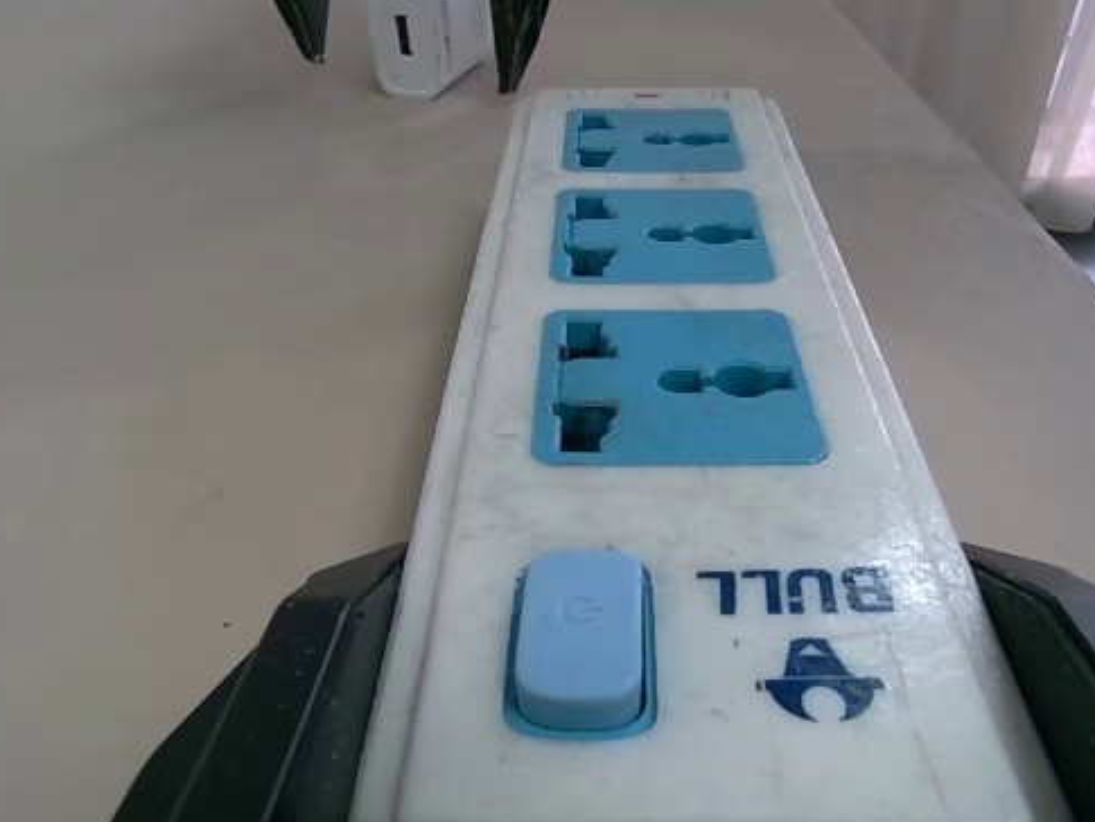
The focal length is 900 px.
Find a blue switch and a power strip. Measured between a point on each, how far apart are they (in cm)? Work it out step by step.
Blue switch: pixel (581, 646), depth ≈ 7.4 cm
Power strip: pixel (703, 741), depth ≈ 7.1 cm
Gap across the image ≈ 1.2 cm
Depth gap = 7.4 − 7.1 = 0.3 cm
Distance = √(gap across the image² + depth gap²) = √(1.2² + 0.3²) = 1.2 cm
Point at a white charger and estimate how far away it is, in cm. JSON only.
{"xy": [427, 7], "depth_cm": 25.1}
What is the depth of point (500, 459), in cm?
9.9
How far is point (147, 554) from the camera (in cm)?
13.4
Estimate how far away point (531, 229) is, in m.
0.148
